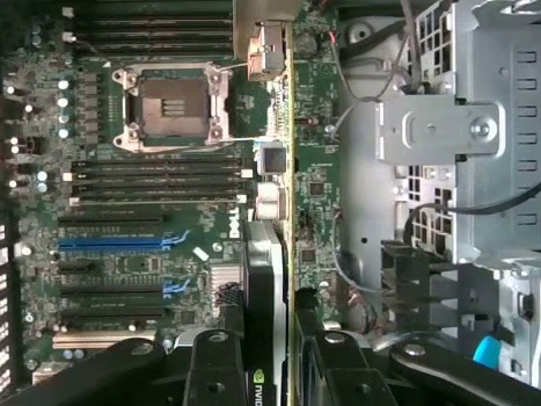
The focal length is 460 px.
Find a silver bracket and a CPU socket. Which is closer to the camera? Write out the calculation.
Silver bracket: pixel (422, 129), depth ≈ 31.8 cm
CPU socket: pixel (172, 100), depth ≈ 39.1 cm
Compare the depths: 31.8 < 39.1
Closer: silver bracket
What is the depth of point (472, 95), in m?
0.32
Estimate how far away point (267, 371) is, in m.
0.13
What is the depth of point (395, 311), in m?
0.33
